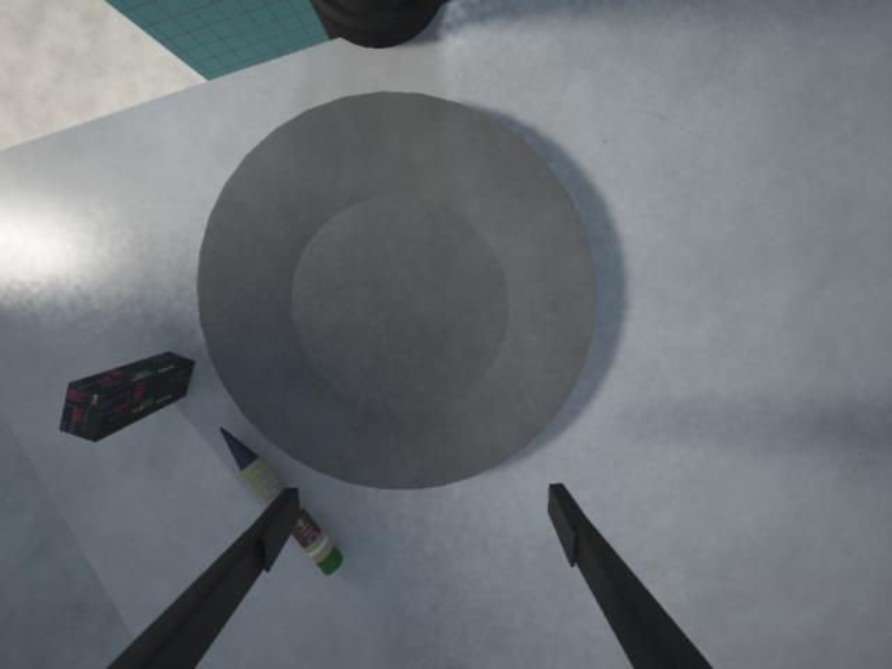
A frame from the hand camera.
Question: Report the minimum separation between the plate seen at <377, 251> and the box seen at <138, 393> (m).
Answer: Approximately 0.023 metres.

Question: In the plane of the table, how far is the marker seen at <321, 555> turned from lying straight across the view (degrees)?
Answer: Approximately 58°.

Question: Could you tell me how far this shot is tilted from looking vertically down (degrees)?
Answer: Approximately 11°.

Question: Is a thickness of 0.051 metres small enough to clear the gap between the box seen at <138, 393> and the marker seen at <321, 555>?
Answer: No.

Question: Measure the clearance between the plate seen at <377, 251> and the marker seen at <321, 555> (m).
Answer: Approximately 0.024 metres.

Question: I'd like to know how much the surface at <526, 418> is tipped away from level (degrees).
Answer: Approximately 12°.

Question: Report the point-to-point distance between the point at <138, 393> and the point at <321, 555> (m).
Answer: Approximately 0.172 metres.

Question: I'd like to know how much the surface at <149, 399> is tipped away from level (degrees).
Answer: Approximately 90°.

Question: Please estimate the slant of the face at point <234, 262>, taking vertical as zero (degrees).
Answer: Approximately 78°.

